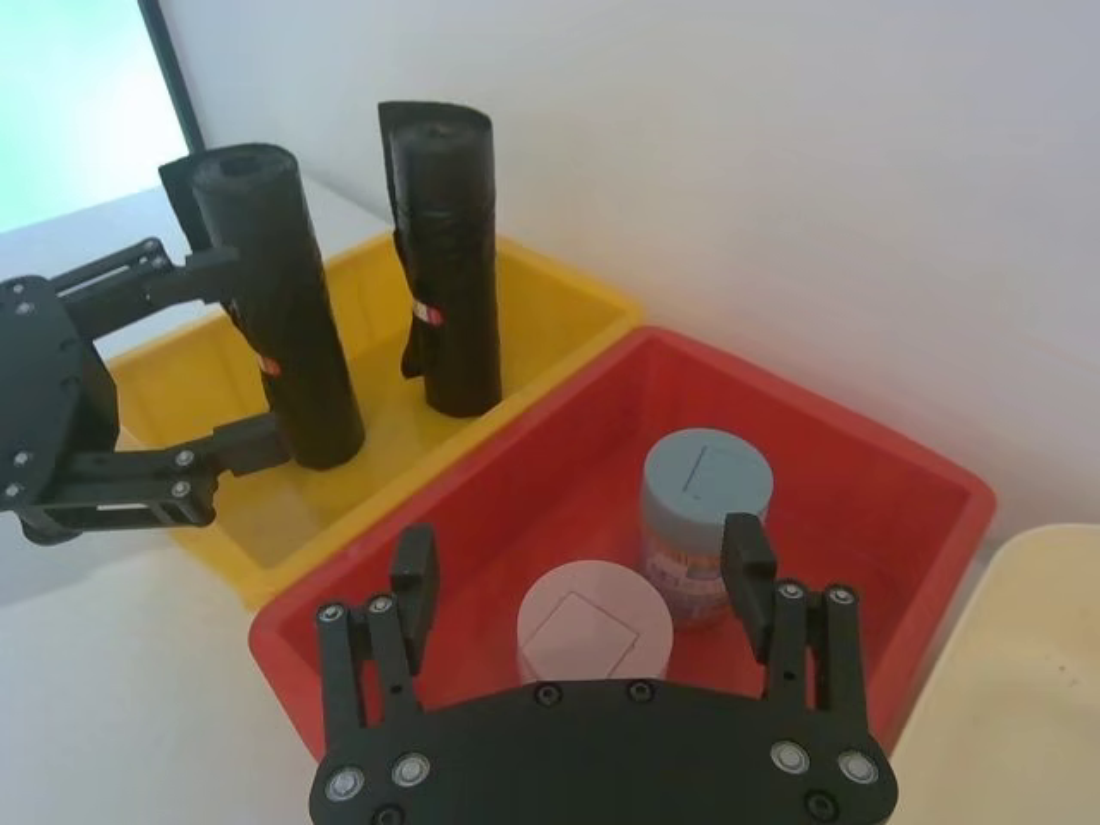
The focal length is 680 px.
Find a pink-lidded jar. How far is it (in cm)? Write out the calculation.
Position in the image: (593, 626)
Edge pixels: (518, 622), (671, 618)
Size in pixels = sqrt((671 - 518)^2 + (622 - 618)^2) = 153 px
Actual size: about 4.8 cm
Depth = focal length * actual size / size in pixels = 680 * 4.8 / 153 = 21.3 cm
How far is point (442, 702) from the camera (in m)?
0.27
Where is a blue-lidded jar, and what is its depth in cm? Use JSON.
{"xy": [705, 497], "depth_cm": 24.8}
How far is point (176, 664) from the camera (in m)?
0.28
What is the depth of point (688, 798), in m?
0.10
